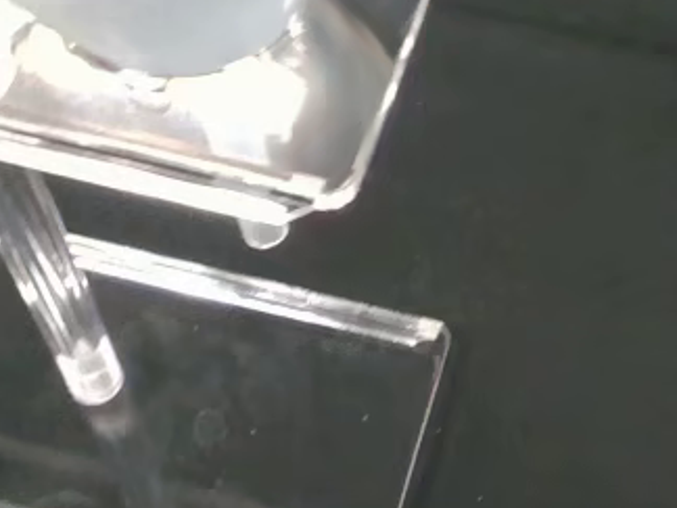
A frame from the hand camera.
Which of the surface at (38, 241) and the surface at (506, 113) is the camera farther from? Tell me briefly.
The surface at (506, 113) is further away.
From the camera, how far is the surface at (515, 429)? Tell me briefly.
Roughly 38.3cm from the viewpoint.
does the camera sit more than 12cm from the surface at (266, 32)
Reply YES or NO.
YES.
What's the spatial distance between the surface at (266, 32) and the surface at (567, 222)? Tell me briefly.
About 23.0cm.
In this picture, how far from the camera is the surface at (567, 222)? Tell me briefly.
Roughly 42.5cm from the viewpoint.
